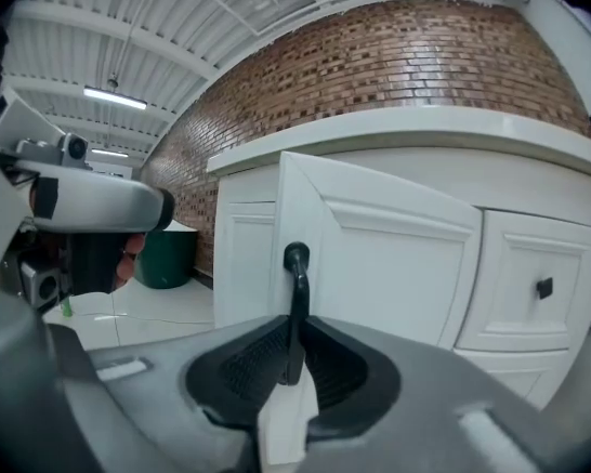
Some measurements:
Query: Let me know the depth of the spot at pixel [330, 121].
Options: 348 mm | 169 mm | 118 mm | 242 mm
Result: 242 mm
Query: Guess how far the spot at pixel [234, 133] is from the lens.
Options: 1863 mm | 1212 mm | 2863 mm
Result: 1212 mm
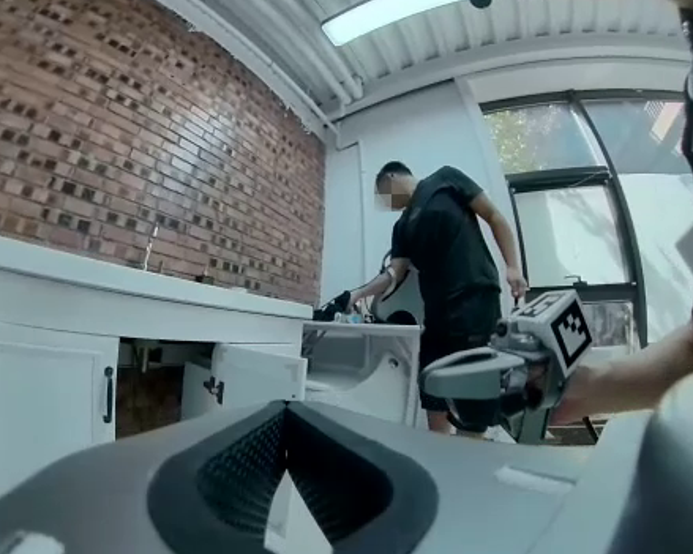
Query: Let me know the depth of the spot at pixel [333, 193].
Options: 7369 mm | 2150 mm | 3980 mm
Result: 2150 mm
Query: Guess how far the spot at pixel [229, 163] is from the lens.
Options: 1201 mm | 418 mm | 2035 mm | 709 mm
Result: 1201 mm
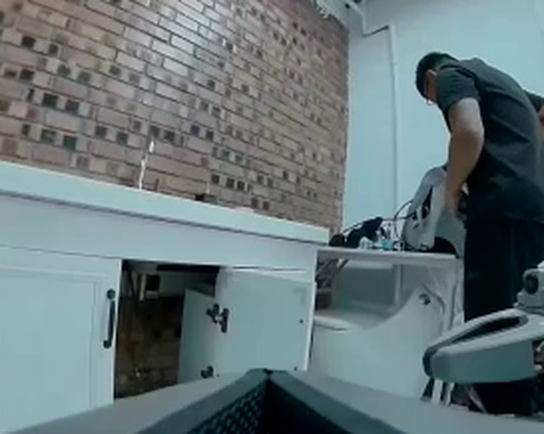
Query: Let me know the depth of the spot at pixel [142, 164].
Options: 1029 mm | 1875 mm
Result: 1029 mm
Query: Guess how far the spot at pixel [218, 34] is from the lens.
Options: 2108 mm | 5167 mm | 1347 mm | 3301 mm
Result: 1347 mm
